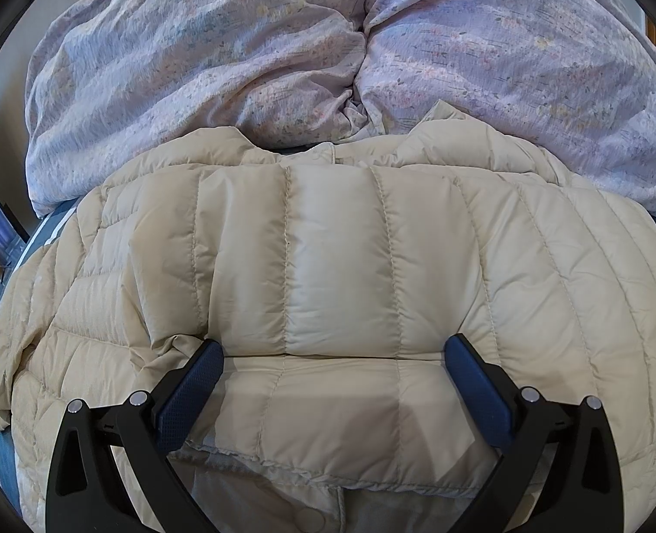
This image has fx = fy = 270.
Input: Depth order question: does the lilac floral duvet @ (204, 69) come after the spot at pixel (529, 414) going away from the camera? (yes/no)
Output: yes
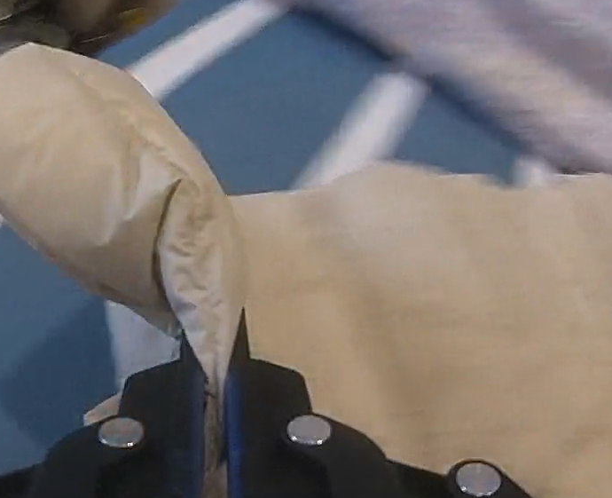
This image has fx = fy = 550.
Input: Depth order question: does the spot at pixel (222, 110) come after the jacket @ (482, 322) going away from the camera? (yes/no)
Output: yes
